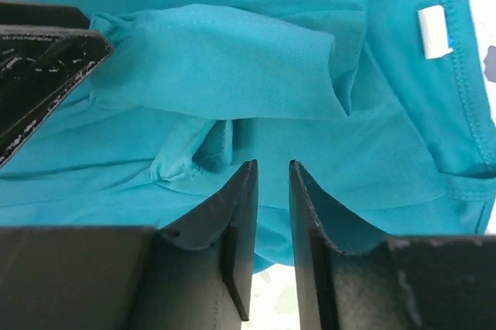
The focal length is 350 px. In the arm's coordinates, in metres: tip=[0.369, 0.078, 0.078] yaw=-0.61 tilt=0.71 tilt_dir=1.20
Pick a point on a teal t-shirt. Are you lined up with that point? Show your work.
Teal t-shirt: at (261, 27)
Where the gripper would land if lowered vertically: (292, 142)
Error right in the picture ≈ -0.011 m
Error up in the picture ≈ 0.061 m
Picture right, in the arm's axes = (cos(yaw), sin(yaw)) = (cos(-0.61), sin(-0.61)) = (0.820, -0.573)
Picture up, in the arm's axes = (-sin(yaw), cos(yaw)) = (0.573, 0.820)
Move = error right * picture right + error up * picture up = -0.011 * (0.820, -0.573) + 0.061 * (0.573, 0.820) = (0.026, 0.056) m
Target = tip + move = (0.369, 0.078) + (0.026, 0.056) = (0.395, 0.134) m
Distance to move = sqrt(0.026^2 + 0.056^2) = 0.062 m
Lined up (within 0.02 m)? 0.062 >= 0.02, so no
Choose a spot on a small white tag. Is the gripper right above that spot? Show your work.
Small white tag: at (432, 17)
Where the gripper would land if lowered vertically: (292, 142)
Error right in the picture ≈ 0.071 m
Error up in the picture ≈ 0.068 m
Picture right, in the arm's axes = (cos(yaw), sin(yaw)) = (cos(-0.61), sin(-0.61)) = (0.820, -0.573)
Picture up, in the arm's axes = (-sin(yaw), cos(yaw)) = (0.573, 0.820)
Move = error right * picture right + error up * picture up = 0.071 * (0.820, -0.573) + 0.068 * (0.573, 0.820) = (0.097, 0.015) m
Target = tip + move = (0.369, 0.078) + (0.097, 0.015) = (0.466, 0.093) m
Distance to move = sqrt(0.097^2 + 0.015^2) = 0.098 m
Lined up (within 0.02 m)? 0.098 >= 0.02, so no
